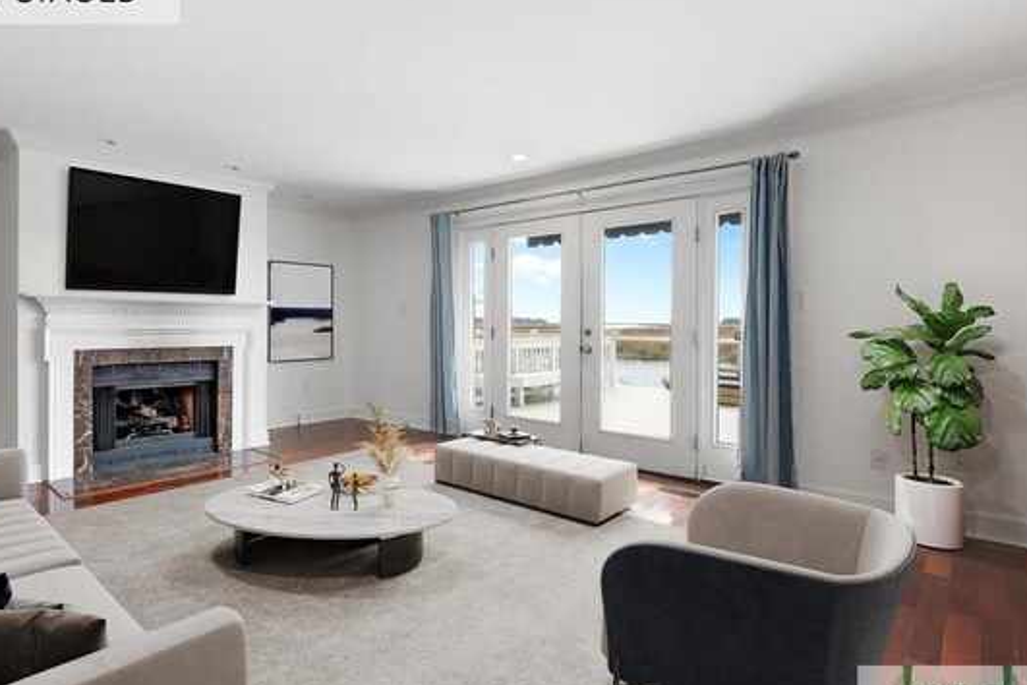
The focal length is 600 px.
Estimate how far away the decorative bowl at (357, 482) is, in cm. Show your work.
Endpoints: (341, 479), (377, 480)
Real span ≈ 19.1 cm
Apparent span = √((377 − 341)² + (480 − 479)²) = 36 px
Depth = focal length × real span / apparent span = 600 × 19.1 / 36 = 318.3 cm
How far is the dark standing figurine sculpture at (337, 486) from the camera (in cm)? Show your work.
Endpoints: (337, 461), (333, 510)
Real span ≈ 25.8 cm
Apparent span = √((337 − 333)² + (510 − 461)²) = 49 px
Depth = focal length × real span / apparent span = 600 × 25.8 / 49 = 315.9 cm
